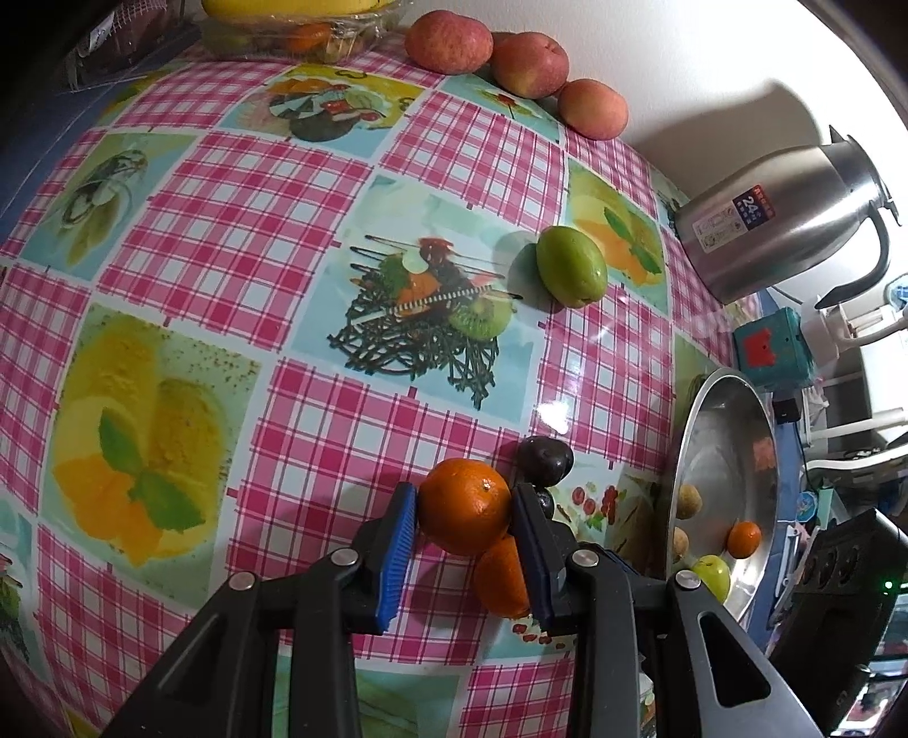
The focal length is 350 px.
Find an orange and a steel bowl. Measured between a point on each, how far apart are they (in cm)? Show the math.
Orange: pixel (465, 498), depth: about 11.6 cm
Steel bowl: pixel (723, 452), depth: about 25.0 cm
Difference across the image: about 24.0 cm
Depth difference = 25.0 - 11.6 = 13.4 cm
Total distance = sqrt(difference across the image^2 + depth difference^2) = sqrt(24.0^2 + 13.4^2) = 27.5 cm
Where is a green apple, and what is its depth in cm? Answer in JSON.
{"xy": [572, 265], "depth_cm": 16.7}
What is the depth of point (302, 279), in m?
0.144
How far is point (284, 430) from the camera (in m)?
0.131
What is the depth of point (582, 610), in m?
0.062
